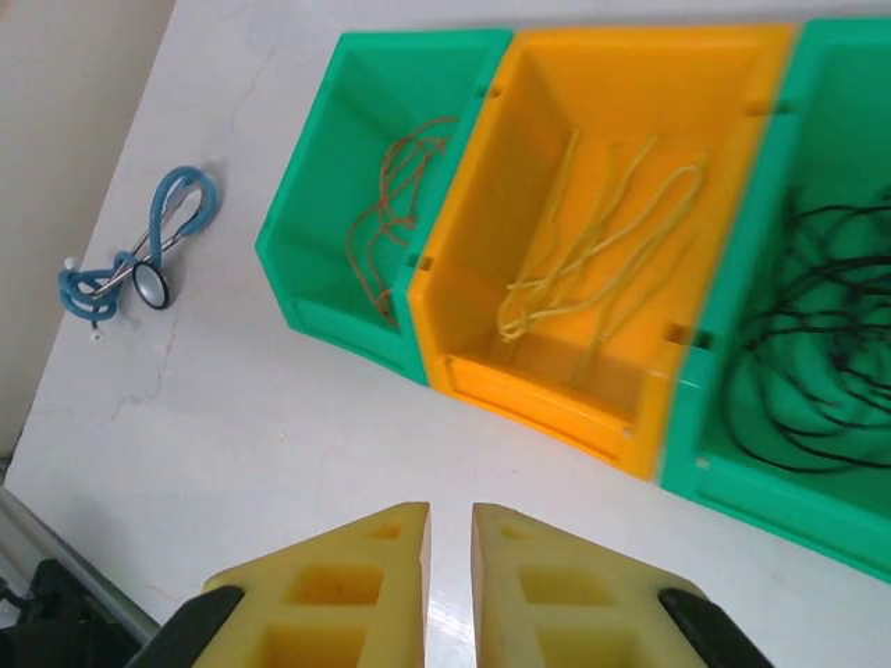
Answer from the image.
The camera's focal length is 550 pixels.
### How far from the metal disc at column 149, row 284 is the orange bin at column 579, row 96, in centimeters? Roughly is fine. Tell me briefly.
Approximately 39 cm.

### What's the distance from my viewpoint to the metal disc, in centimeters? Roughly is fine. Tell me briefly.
About 48 cm.

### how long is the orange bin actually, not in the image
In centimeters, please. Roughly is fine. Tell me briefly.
18 cm or so.

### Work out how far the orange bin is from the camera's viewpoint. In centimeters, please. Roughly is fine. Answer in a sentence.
It's 28 cm away.

